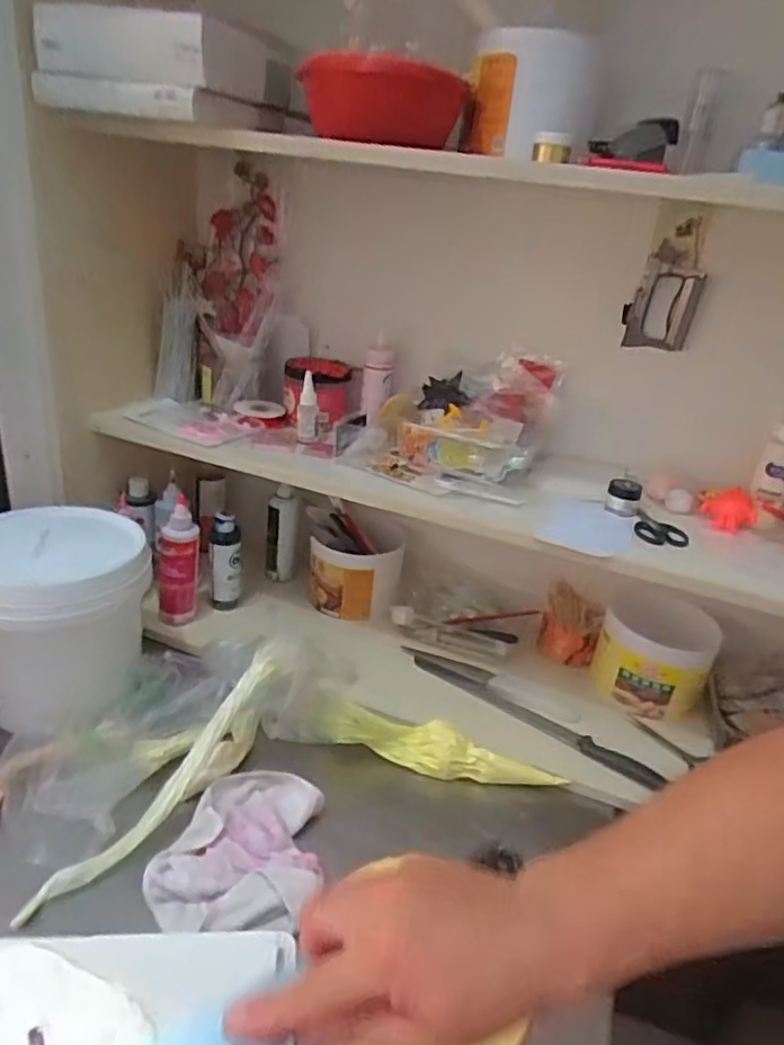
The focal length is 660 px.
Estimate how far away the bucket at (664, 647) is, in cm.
90.4
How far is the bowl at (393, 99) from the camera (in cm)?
65.2
